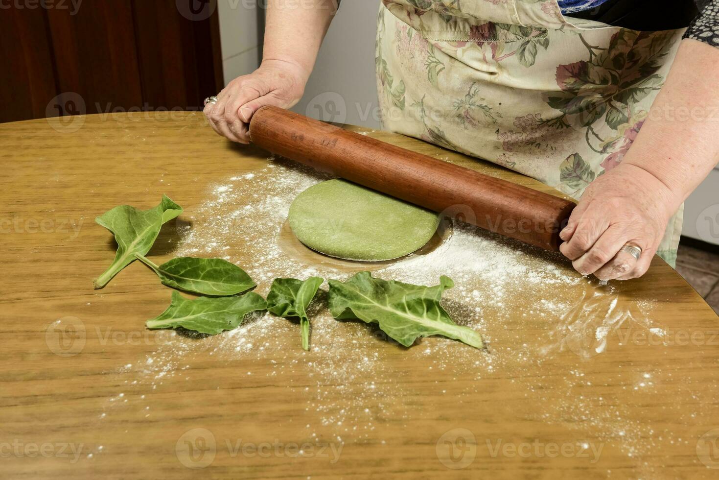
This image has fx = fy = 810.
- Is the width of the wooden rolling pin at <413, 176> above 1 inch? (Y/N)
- Y
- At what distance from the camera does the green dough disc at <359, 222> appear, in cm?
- 93.6 centimeters
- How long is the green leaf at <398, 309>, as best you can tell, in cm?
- 15.3 centimeters
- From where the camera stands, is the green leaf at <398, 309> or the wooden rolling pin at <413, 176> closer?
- the green leaf
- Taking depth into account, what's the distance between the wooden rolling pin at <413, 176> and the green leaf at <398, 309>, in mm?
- 201 millimeters
